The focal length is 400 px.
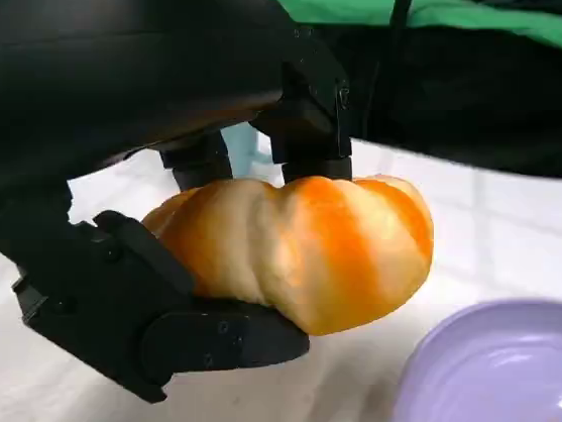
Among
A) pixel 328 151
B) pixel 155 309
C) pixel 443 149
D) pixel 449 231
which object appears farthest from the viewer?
pixel 443 149

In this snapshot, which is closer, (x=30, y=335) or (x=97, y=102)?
(x=97, y=102)

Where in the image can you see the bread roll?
(300, 248)

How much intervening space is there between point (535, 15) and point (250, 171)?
63.9 cm

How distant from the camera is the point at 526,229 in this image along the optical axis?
312 mm

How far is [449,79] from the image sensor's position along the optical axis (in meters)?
0.599

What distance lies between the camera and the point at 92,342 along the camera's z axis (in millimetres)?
78

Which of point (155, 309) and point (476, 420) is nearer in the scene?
point (155, 309)

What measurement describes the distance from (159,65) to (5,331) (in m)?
0.196

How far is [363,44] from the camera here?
62.1cm

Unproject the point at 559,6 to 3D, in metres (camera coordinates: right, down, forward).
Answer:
(0.518, -0.382, 0.717)

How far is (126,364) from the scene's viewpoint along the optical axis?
0.082m

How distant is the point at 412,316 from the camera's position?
0.228 meters

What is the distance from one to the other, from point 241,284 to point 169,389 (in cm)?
11.2

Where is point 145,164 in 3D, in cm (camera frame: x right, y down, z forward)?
(-11.8, -4.1, 34.9)

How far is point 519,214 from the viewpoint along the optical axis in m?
0.330

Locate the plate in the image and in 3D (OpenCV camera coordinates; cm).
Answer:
[436,370], at (7.0, 7.1, 17.6)

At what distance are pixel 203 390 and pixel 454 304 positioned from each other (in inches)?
6.06

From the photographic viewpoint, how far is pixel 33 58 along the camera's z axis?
0.055 m
